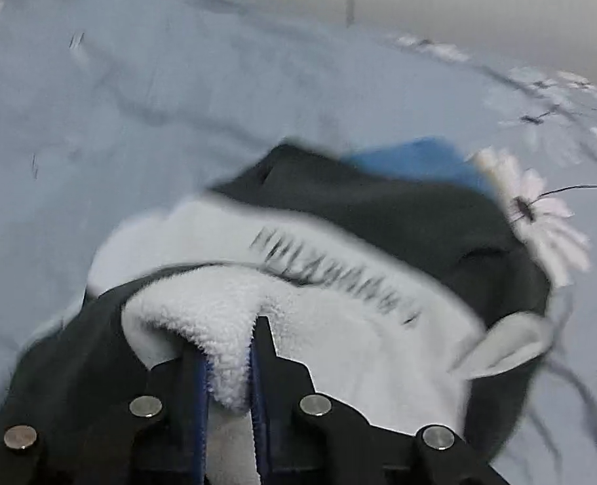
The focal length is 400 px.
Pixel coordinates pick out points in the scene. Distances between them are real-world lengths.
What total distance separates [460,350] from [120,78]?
2.230 ft

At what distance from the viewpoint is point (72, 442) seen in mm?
68

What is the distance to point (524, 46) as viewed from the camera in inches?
40.83

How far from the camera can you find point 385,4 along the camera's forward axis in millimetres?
1017

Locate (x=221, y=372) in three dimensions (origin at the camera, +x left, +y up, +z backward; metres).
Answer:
(0.021, -0.038, -0.111)

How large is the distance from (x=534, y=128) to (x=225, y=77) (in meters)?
0.585

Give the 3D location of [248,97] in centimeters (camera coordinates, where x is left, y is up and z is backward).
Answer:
(8.0, 24.4, -64.7)

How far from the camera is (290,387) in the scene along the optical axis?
0.098 m

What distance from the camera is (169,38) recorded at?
0.743m

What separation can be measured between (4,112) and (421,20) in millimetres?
1105

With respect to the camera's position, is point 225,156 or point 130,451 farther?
point 225,156

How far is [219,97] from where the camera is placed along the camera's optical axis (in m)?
0.644

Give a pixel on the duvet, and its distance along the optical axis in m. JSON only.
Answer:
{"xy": [28, 181], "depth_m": 0.483}

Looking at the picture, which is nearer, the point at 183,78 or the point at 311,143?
the point at 311,143

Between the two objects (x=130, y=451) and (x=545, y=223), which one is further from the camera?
(x=545, y=223)

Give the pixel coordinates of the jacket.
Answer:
(408, 221)

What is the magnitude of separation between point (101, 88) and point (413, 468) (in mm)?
722

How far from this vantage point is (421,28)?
1057mm

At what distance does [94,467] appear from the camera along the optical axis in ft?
0.196
